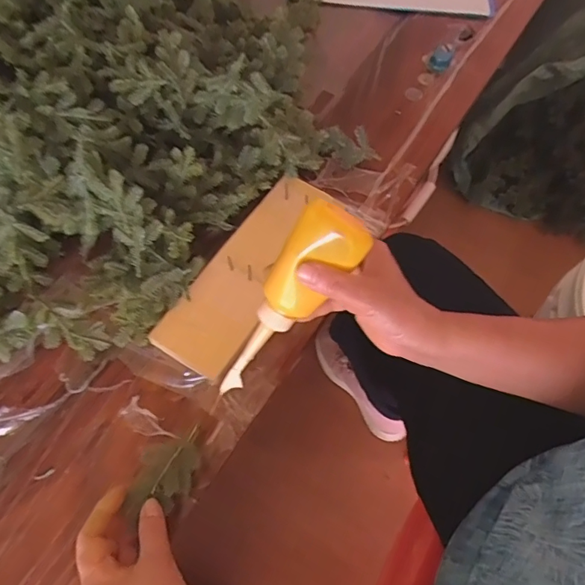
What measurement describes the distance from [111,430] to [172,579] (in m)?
0.152

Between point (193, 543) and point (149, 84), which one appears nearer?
point (149, 84)

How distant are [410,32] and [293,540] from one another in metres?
0.787

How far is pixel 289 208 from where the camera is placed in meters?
0.524

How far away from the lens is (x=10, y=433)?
0.436 metres

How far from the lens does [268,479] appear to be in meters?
0.800

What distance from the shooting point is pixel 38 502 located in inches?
16.10

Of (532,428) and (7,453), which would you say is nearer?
(7,453)

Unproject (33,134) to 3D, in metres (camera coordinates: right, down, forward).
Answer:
(-0.255, -0.155, 0.466)

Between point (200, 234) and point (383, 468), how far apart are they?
1.793 ft

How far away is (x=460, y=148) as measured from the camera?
101.3 cm

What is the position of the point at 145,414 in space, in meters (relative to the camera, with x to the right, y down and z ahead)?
(-0.137, 0.114, 0.442)

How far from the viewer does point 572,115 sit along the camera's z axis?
3.093 feet

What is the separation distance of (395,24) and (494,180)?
46.5 centimetres

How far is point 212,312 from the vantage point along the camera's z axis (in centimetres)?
47.0

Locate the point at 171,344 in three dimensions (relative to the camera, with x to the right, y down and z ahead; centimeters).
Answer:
(-11.5, 5.0, 45.3)

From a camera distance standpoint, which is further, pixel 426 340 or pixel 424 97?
pixel 424 97

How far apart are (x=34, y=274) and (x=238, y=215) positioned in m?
0.216

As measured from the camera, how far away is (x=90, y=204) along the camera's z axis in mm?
452

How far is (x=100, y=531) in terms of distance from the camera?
35.3 cm

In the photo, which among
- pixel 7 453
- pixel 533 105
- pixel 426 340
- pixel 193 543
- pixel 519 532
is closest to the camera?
pixel 519 532

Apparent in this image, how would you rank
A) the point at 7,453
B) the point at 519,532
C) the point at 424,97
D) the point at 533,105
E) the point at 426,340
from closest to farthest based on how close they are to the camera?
the point at 519,532 < the point at 426,340 < the point at 7,453 < the point at 424,97 < the point at 533,105

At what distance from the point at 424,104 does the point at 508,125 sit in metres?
0.492
